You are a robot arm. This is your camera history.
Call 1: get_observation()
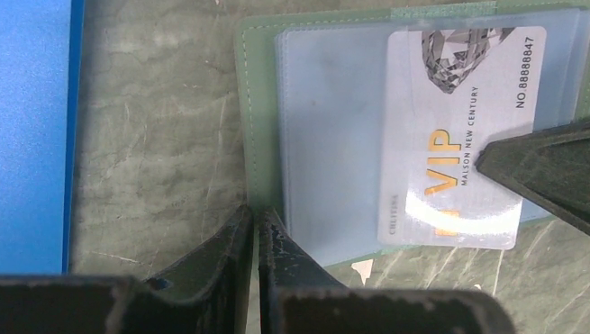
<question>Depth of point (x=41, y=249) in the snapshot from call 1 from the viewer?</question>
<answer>12.1 centimetres</answer>
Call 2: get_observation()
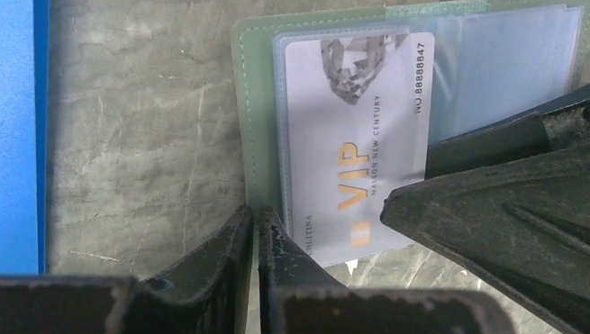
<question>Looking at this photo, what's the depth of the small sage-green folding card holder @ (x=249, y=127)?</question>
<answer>14.0 centimetres</answer>
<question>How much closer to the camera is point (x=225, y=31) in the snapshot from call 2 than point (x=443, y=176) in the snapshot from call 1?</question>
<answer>3.0 centimetres</answer>
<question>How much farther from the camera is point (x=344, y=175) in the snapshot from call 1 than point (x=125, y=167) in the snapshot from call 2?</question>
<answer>2.4 centimetres</answer>
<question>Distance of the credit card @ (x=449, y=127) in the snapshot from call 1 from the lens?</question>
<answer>14.8 centimetres</answer>
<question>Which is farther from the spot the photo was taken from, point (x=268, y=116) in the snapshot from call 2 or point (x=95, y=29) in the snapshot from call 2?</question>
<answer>point (x=268, y=116) in the snapshot from call 2</answer>
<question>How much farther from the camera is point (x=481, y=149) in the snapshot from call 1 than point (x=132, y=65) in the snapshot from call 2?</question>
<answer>3.2 centimetres</answer>
